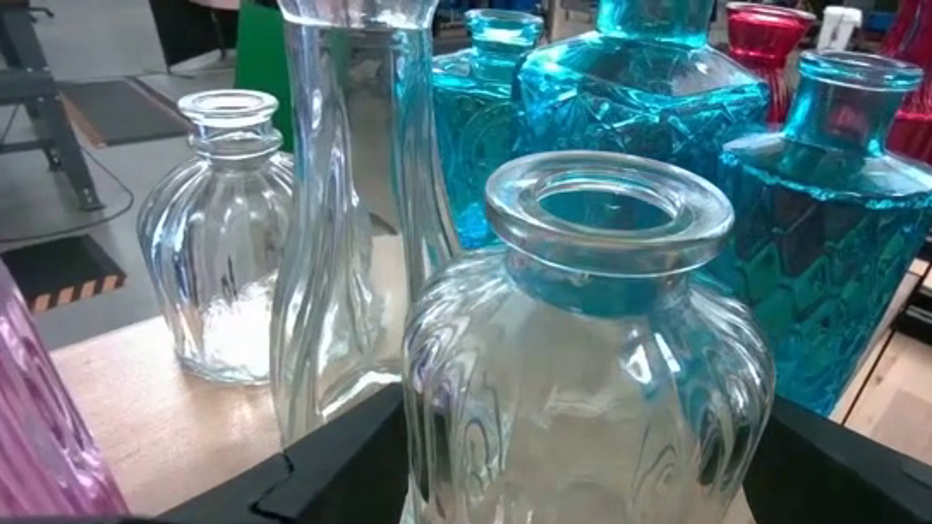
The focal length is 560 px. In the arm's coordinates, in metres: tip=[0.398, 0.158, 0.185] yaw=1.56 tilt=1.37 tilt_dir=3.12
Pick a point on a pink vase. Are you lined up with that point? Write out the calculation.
Pink vase: pixel (43, 475)
Spot straight below the gripper: (582, 410)
Gap right in the picture: about -0.079 m
Gap up in the picture: about -0.031 m
Picture right, in the arm's axes = (cos(yaw), sin(yaw)) = (cos(1.56), sin(1.56)) = (0.011, 1.000)
Picture up, in the arm's axes = (-sin(yaw), cos(yaw)) = (-1.000, 0.011)
Move = gap right * picture right + gap up * picture up = -0.079 * (0.011, 1.000) + (-0.031) * (-1.000, 0.011) = (0.030, -0.079) m
New position = tip + move = (0.398, 0.158) + (0.030, -0.079) = (0.428, 0.079) m
Length of the move = sqrt(0.030^2 + (-0.079)^2) = 0.085 m
Lined up (within 0.02 m)? 0.085 >= 0.02, so no
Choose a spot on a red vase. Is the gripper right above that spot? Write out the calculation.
Red vase: pixel (769, 28)
Spot straight below the gripper: (582, 410)
Gap right in the picture: about 0.084 m
Gap up in the picture: about 0.177 m
Picture right, in the arm's axes = (cos(yaw), sin(yaw)) = (cos(1.56), sin(1.56)) = (0.011, 1.000)
Picture up, in the arm's axes = (-sin(yaw), cos(yaw)) = (-1.000, 0.011)
Move = gap right * picture right + gap up * picture up = 0.084 * (0.011, 1.000) + 0.177 * (-1.000, 0.011) = (-0.176, 0.086) m
New position = tip + move = (0.398, 0.158) + (-0.176, 0.086) = (0.222, 0.244) m
Length of the move = sqrt((-0.176)^2 + 0.086^2) = 0.196 m
Lined up (within 0.02 m)? 0.196 >= 0.02, so no
